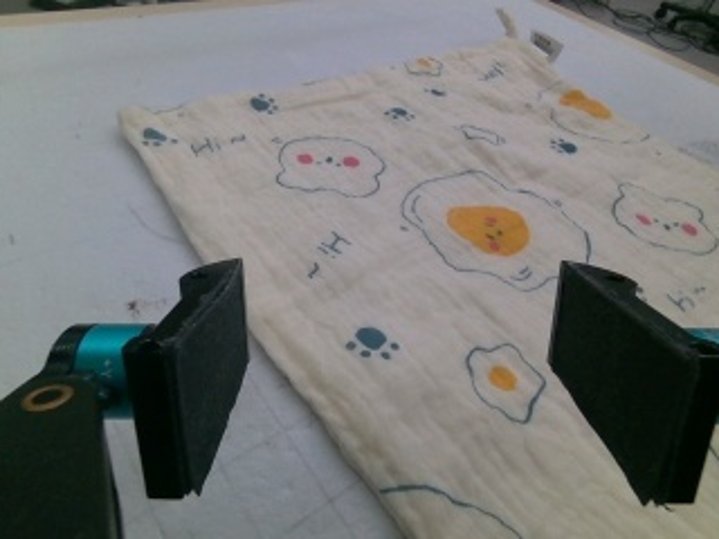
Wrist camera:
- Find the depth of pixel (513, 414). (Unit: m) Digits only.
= 0.160
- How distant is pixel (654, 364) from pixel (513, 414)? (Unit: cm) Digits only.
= 9.2
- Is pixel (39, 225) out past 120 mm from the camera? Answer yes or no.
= yes
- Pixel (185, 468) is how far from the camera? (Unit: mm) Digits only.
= 69
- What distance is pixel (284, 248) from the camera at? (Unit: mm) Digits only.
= 197
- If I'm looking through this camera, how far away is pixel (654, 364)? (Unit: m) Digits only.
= 0.074
